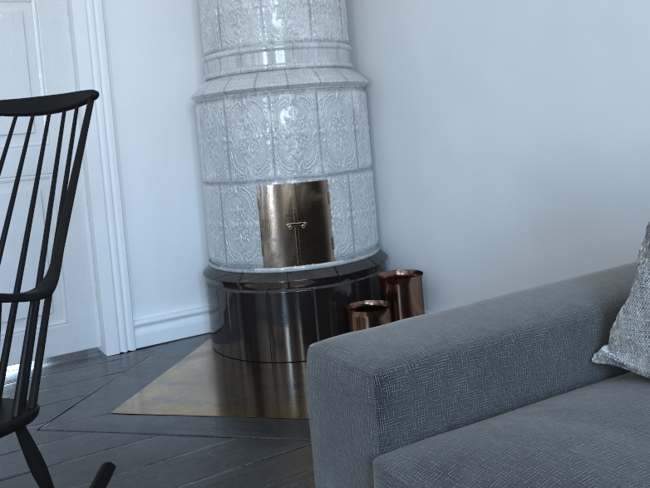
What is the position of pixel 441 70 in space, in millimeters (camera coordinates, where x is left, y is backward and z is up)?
(-422, -2608, 626)

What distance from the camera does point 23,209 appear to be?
2.90 m

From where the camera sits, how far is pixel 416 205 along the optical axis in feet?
9.41

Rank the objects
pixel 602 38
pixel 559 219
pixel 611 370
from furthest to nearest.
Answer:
pixel 559 219
pixel 602 38
pixel 611 370

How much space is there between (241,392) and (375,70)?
4.51 feet

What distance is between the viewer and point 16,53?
2820 mm

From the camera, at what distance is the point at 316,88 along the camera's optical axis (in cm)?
268

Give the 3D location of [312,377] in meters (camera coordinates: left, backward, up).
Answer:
(0.02, -1.29, -0.23)

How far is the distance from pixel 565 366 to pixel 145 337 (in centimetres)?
216

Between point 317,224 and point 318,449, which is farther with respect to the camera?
point 317,224

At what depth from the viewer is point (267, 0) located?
2648 mm

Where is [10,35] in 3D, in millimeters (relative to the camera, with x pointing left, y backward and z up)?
(1254, -2801, 827)

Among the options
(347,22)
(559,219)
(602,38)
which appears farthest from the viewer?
(347,22)

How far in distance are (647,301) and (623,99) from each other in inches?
37.8

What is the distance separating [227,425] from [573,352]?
1209 mm

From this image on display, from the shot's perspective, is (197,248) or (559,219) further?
(197,248)

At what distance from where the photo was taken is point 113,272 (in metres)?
3.04

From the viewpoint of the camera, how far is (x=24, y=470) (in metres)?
2.04

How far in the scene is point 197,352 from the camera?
9.85ft

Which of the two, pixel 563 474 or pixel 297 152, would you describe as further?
pixel 297 152

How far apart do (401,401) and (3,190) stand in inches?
88.5

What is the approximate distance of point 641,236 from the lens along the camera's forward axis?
203 cm

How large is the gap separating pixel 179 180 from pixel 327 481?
2083mm
